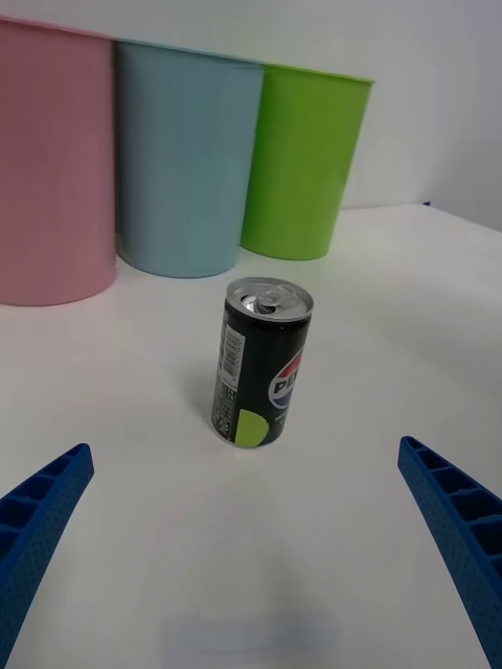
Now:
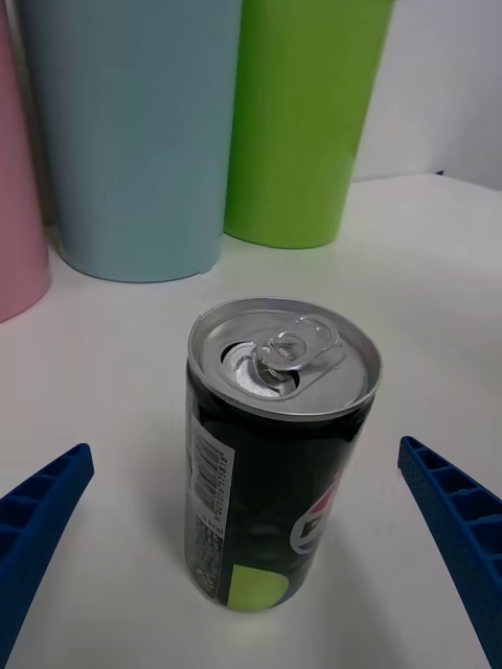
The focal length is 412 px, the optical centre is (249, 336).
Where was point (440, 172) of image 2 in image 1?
[427, 203]
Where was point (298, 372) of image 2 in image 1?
[275, 307]
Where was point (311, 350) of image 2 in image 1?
[282, 298]
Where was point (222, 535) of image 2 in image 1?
[235, 390]
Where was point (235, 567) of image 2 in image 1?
[241, 411]
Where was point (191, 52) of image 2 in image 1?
[227, 126]
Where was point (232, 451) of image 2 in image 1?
[244, 337]
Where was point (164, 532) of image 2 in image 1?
[200, 411]
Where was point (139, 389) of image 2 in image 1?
[182, 342]
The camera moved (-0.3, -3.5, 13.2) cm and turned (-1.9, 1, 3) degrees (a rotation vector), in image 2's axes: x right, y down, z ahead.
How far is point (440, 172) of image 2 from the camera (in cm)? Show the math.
Same point in image 1: (427, 203)
Lens distortion: small
Without the rotation = (427, 203) rotated by (1.9, -1, -3) degrees = (413, 180)
Parallax in x = 413 - 440 = -27 px
Pixels from centre = 413 - 249 = 164 px
Depth = (focal length * move right - pixels from centre * move ahead) / parallax = (412 * (-0.3) - 164 * 13.2) / (-27) = (-123.6 - 2164.8) / (-27) = -2288.4 / (-27) = 84.8 cm
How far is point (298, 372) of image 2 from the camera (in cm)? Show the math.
Same point in image 1: (275, 307)
Lens distortion: small
Without the rotation = (275, 307) rotated by (1.9, -1, -3) degrees = (266, 292)
Parallax in y = 292 - 372 = -80 px
Pixels from centre = 292 - 336 = -44 px
Depth = (focal length * move down - pixels from centre * move ahead) / parallax = (412 * (-3.5) - (-44) * 13.2) / (-80) = (-1442 - (-580.8)) / (-80) = -861.2 / (-80) = 10.8 cm
